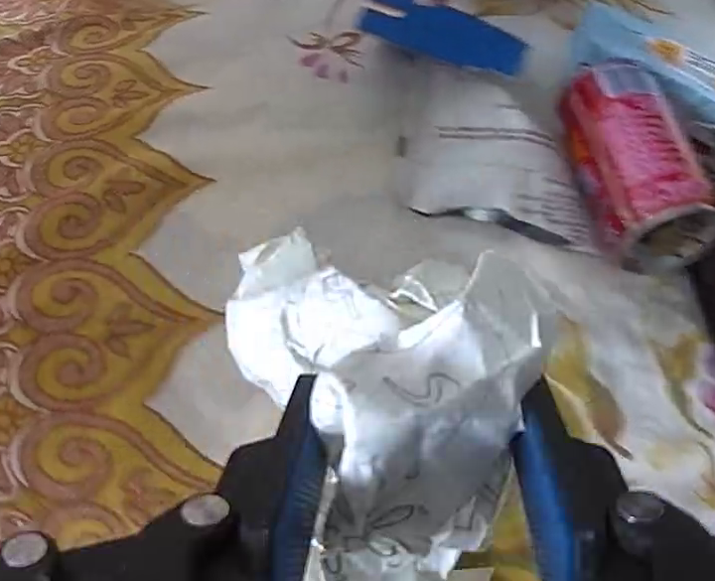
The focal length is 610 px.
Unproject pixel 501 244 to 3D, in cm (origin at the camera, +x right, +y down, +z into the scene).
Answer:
(5.8, -1.8, 24.1)

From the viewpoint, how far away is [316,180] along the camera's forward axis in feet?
0.805

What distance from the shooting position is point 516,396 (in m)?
0.106

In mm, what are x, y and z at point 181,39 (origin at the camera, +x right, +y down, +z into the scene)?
(-90, -122, 277)

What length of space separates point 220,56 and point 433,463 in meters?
0.237

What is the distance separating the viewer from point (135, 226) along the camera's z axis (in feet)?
0.731

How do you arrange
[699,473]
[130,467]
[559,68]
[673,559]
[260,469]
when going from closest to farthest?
[673,559] < [260,469] < [130,467] < [699,473] < [559,68]

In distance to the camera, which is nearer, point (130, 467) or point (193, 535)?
point (193, 535)

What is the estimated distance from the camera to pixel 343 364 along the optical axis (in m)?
0.104

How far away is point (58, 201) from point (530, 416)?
0.658 feet

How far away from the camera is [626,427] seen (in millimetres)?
209

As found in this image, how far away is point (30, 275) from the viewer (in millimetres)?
205

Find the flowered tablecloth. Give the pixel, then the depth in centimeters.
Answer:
(48, 173), 22.9 centimeters

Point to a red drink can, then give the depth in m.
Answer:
(636,164), 0.217 m

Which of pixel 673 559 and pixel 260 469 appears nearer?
pixel 673 559

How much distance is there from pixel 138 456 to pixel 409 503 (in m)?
0.114

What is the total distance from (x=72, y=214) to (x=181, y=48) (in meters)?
0.105

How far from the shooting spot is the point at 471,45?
8.56 inches

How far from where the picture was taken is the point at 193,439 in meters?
0.188

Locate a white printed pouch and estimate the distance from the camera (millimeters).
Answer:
(485, 151), 241 millimeters
